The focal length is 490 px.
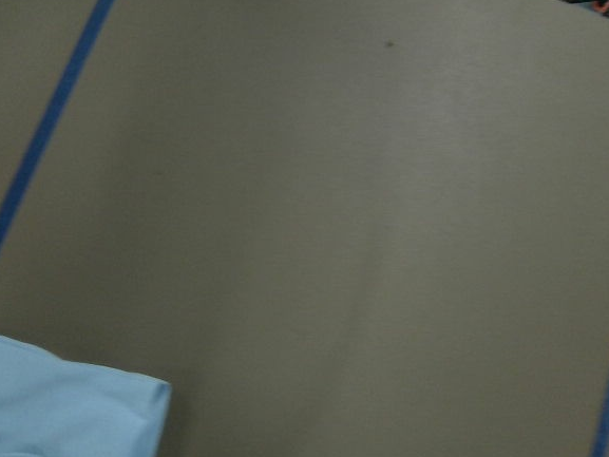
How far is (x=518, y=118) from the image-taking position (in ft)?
1.092

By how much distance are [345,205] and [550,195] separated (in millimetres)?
141

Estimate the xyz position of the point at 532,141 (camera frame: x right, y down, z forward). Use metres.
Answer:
(0.157, -0.060, 0.331)

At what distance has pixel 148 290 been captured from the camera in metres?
0.296

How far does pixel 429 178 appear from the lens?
322mm

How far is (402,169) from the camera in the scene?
1.053 ft

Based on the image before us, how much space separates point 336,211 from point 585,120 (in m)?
0.190

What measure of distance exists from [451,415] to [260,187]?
18.5cm

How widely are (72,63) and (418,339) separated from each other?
280 mm

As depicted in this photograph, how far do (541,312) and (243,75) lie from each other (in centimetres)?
24.9

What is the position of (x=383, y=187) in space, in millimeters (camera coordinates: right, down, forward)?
(52, -27, 318)

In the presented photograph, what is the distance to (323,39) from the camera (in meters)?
0.330

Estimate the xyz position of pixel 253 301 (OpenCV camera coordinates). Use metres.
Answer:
(-0.031, 0.045, 0.300)

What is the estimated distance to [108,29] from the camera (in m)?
0.318

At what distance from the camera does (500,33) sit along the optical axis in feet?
1.120

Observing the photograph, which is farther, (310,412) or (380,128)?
(380,128)

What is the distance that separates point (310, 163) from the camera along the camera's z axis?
1.037ft

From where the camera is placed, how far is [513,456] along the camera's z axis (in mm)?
299

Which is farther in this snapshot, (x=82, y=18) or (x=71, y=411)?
(x=82, y=18)

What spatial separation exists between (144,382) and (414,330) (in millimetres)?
164
